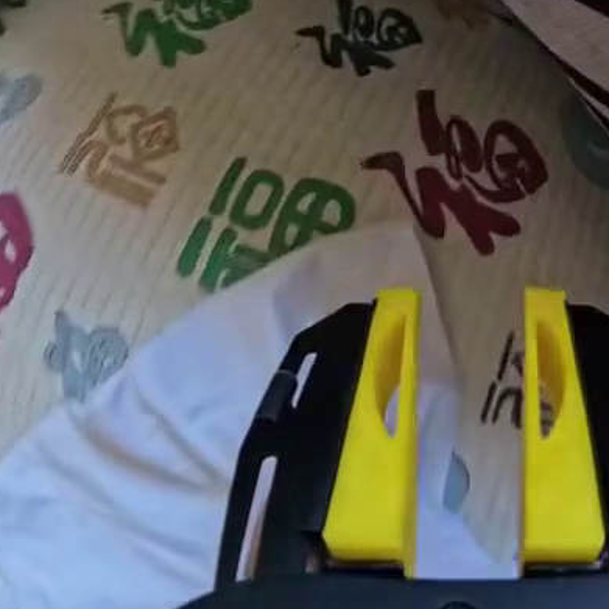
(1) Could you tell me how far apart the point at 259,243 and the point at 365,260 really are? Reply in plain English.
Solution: A string stretched from the point at 259,243 to the point at 365,260 would measure 6.5 cm.
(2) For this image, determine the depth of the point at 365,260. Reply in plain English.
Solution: The z-distance from the camera to the point at 365,260 is 26.7 cm.
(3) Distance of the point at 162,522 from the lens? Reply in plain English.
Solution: The photo places the point at 162,522 at a depth of 23.4 cm.
